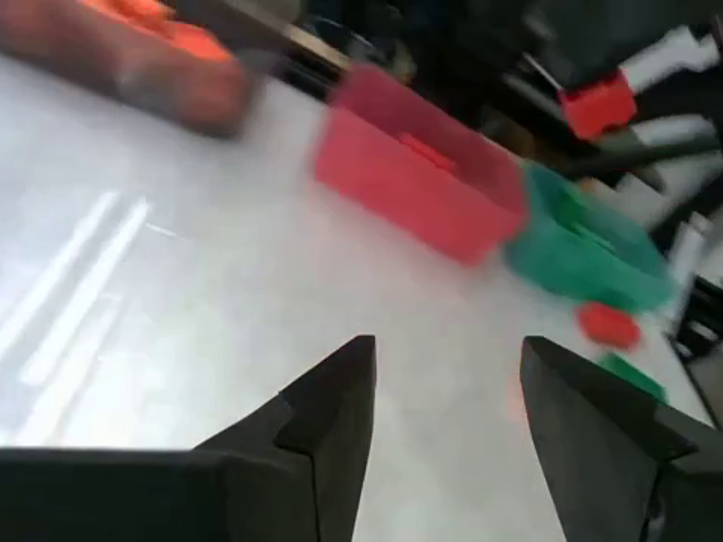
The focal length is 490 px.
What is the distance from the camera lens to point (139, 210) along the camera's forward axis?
295 millimetres

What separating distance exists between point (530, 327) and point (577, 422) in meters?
0.36

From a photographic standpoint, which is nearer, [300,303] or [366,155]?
[300,303]

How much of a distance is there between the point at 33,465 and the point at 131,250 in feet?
0.84

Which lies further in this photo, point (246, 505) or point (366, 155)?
point (366, 155)

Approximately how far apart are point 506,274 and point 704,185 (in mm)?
306

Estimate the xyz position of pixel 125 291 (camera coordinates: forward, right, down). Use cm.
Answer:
(25.4, -11.9, 1.0)

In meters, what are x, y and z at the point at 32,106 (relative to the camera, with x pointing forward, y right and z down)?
(0.309, -0.200, -0.101)

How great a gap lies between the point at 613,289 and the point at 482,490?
11.46 inches

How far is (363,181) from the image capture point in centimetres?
39.9

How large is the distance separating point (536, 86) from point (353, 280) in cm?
62.3

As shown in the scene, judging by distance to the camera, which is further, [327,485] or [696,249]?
[696,249]

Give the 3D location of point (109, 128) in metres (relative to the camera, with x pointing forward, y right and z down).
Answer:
(0.329, -0.165, -0.093)

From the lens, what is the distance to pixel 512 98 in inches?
31.11

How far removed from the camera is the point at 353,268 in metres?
0.35

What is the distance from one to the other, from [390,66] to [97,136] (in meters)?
0.34

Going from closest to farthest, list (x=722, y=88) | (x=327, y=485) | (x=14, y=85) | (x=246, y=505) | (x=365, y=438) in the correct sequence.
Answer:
(x=246, y=505), (x=327, y=485), (x=365, y=438), (x=722, y=88), (x=14, y=85)

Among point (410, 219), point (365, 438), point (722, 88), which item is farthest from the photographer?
point (410, 219)

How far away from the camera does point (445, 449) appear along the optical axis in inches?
11.11

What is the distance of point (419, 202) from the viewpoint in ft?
1.31

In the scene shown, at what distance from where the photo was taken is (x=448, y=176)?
1.240 feet

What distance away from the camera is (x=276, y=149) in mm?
411

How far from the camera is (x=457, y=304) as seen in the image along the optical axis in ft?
1.27
